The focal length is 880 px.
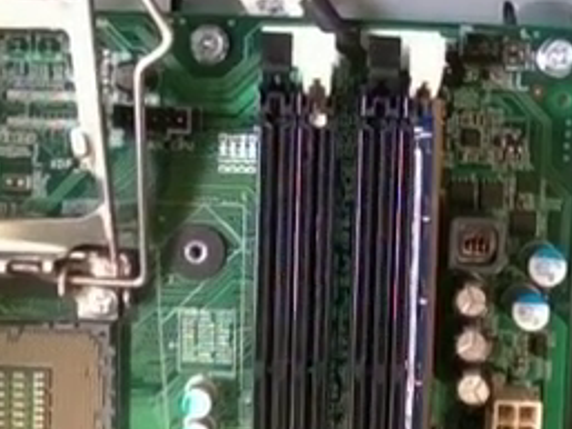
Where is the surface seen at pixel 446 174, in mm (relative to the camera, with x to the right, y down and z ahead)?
(33, -8, 179)

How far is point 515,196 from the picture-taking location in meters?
0.183

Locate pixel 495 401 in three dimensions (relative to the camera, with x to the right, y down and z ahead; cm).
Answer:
(4.3, 3.8, 17.6)

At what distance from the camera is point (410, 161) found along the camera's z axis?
0.554 ft

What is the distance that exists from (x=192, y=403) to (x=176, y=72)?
69 mm

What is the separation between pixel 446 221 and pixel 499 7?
0.167 ft

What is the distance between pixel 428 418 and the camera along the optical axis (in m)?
0.176

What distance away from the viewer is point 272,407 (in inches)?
7.22

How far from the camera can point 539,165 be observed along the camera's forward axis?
183 mm

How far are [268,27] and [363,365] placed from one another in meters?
0.073

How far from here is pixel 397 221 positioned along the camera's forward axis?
17.0 centimetres

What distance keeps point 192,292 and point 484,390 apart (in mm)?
64

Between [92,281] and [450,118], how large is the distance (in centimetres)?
8.1

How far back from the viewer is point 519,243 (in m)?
0.183

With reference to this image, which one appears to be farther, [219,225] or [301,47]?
[219,225]

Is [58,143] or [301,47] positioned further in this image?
[58,143]

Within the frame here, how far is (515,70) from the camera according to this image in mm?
181

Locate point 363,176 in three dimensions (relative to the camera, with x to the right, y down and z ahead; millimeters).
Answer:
(16, -8, 178)

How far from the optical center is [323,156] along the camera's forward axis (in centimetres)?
17.9
